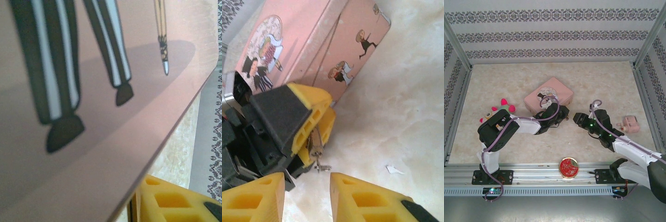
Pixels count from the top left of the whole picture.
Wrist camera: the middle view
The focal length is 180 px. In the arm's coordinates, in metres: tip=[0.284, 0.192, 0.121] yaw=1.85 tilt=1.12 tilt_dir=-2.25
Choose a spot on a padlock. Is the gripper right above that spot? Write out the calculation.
Padlock: at (314, 138)
Spot straight below the gripper: (401, 182)
Offset right in the picture ≈ -0.040 m
Offset up in the picture ≈ 0.036 m
Picture right, in the arm's axes = (cos(yaw), sin(yaw)) = (cos(1.85), sin(1.85)) = (-0.276, 0.961)
Picture up, in the arm's axes = (-sin(yaw), cos(yaw)) = (-0.961, -0.276)
Move = offset right × picture right + offset up × picture up = -0.040 × (-0.276, 0.961) + 0.036 × (-0.961, -0.276) = (-0.024, -0.048) m
Target = tip + move = (0.284, 0.192) + (-0.024, -0.048) = (0.260, 0.144) m
Distance to move = √((-0.024)² + (-0.048)²) = 0.054 m
Lined up (within 0.02 m)? 0.054 ≥ 0.02, so no
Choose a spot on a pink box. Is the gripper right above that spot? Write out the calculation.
Pink box: at (297, 37)
Spot straight below the gripper: (401, 182)
Offset right in the picture ≈ -0.041 m
Offset up in the picture ≈ 0.139 m
Picture right, in the arm's axes = (cos(yaw), sin(yaw)) = (cos(1.85), sin(1.85)) = (-0.276, 0.961)
Picture up, in the arm's axes = (-sin(yaw), cos(yaw)) = (-0.961, -0.276)
Move = offset right × picture right + offset up × picture up = -0.041 × (-0.276, 0.961) + 0.139 × (-0.961, -0.276) = (-0.122, -0.078) m
Target = tip + move = (0.284, 0.192) + (-0.122, -0.078) = (0.162, 0.114) m
Distance to move = √((-0.122)² + (-0.078)²) = 0.145 m
Lined up (within 0.02 m)? 0.145 ≥ 0.02, so no
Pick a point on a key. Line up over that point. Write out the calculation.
Key: at (317, 158)
Spot straight below the gripper: (401, 182)
Offset right in the picture ≈ -0.044 m
Offset up in the picture ≈ 0.020 m
Picture right, in the arm's axes = (cos(yaw), sin(yaw)) = (cos(1.85), sin(1.85)) = (-0.276, 0.961)
Picture up, in the arm's axes = (-sin(yaw), cos(yaw)) = (-0.961, -0.276)
Move = offset right × picture right + offset up × picture up = -0.044 × (-0.276, 0.961) + 0.020 × (-0.961, -0.276) = (-0.007, -0.048) m
Target = tip + move = (0.284, 0.192) + (-0.007, -0.048) = (0.277, 0.144) m
Distance to move = √((-0.007)² + (-0.048)²) = 0.049 m
Lined up before moving (within 0.02 m)? 0.049 ≥ 0.02, so no
